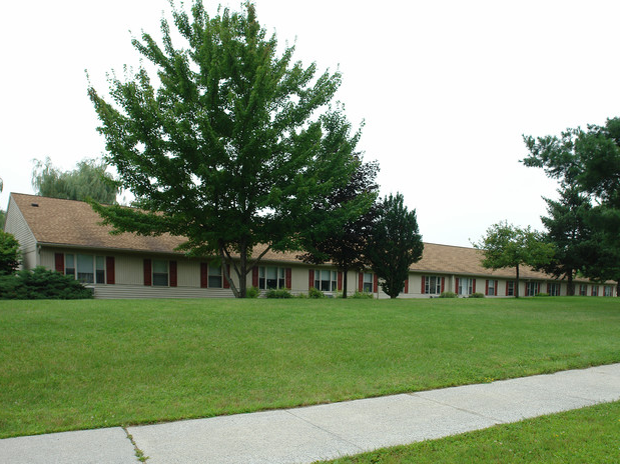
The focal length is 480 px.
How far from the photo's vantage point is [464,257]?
44707 millimetres

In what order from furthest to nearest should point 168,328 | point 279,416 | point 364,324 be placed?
1. point 364,324
2. point 168,328
3. point 279,416

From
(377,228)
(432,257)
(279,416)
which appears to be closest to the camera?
(279,416)

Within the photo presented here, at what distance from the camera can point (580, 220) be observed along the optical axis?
4431cm

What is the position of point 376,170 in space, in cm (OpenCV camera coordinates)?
(341, -318, 2490)

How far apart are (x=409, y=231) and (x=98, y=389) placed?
19499mm

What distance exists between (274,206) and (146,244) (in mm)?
9620

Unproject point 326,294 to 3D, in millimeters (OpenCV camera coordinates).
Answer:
(1011, 3946, 30417)

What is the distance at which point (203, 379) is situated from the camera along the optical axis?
730cm

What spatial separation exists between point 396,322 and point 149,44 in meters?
14.8

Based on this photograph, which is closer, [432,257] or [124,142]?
[124,142]

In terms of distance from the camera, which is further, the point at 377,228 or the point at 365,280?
the point at 365,280

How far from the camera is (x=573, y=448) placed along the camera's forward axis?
4.57 meters

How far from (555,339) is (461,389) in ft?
19.4

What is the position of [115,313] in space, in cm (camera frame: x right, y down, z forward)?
(-469, 197, 1168)

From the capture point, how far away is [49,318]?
416 inches

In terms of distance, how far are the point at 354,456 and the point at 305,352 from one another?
4.74 m

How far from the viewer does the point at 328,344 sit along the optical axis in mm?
9858

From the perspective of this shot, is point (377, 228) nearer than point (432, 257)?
Yes

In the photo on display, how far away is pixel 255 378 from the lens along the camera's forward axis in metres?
7.47

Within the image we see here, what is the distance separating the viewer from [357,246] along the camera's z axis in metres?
24.5

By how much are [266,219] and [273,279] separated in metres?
10.5

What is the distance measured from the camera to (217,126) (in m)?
19.1
